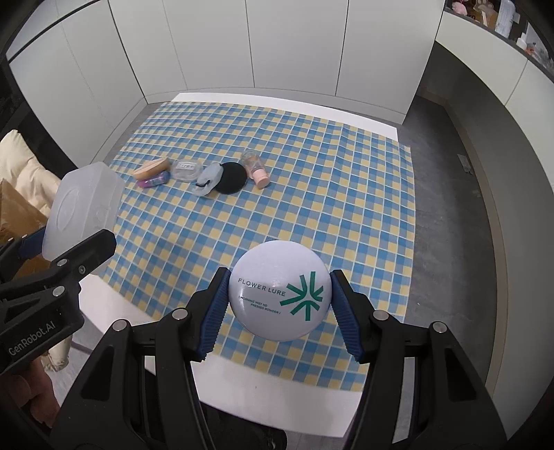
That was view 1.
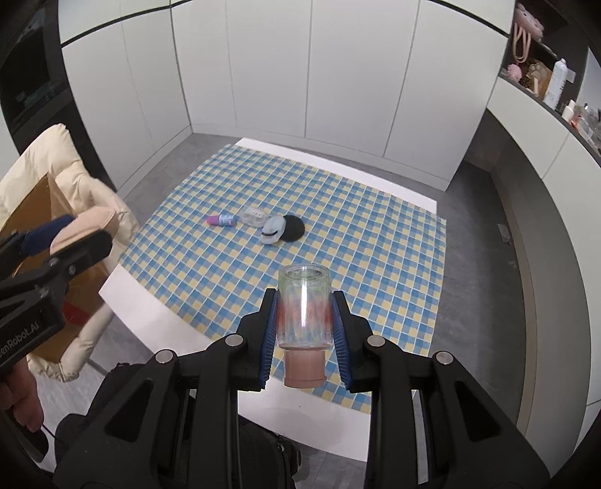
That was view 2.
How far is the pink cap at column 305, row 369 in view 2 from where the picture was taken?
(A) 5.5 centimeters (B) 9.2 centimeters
(B)

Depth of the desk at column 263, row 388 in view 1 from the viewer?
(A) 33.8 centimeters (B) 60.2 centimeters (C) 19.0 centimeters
(C)

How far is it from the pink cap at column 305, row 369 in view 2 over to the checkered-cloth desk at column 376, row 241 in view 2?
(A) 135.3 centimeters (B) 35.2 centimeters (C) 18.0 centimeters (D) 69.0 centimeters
(B)

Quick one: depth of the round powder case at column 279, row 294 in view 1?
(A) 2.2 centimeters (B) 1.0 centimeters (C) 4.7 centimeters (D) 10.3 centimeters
(D)

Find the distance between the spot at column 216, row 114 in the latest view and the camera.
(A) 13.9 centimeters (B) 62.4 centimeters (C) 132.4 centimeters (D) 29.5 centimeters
(C)

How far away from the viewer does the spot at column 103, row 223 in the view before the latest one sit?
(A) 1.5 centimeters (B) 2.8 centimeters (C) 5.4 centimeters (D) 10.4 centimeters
(D)

